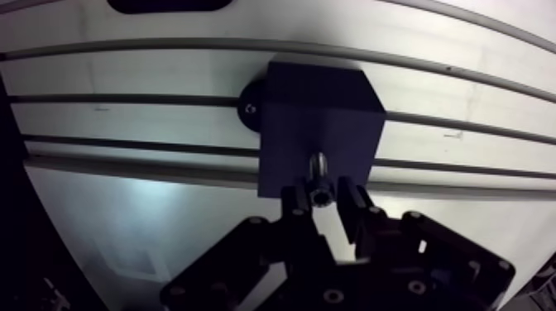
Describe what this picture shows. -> A black jointed gripper reaches toward a metal peg on a dark bluish block, which sits against a pale surface with long dark grooves.
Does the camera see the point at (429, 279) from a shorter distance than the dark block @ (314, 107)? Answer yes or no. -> Yes
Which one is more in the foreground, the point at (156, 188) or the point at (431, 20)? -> The point at (431, 20)
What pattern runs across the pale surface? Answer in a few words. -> Long, dark parallel grooves
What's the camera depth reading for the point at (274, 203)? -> 31 cm
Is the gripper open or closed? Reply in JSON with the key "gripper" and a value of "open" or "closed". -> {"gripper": "open"}
